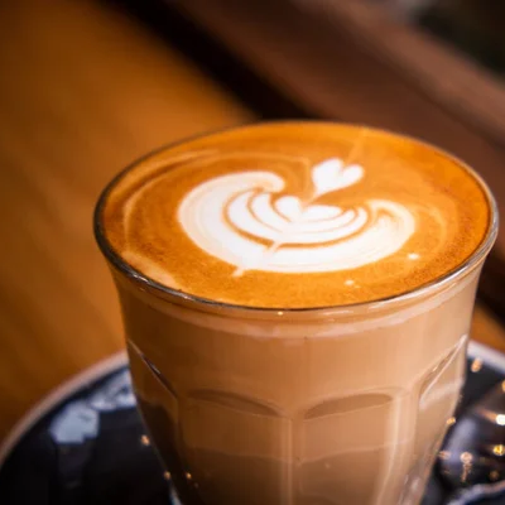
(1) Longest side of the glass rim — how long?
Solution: I'd guess 3.3 inches.
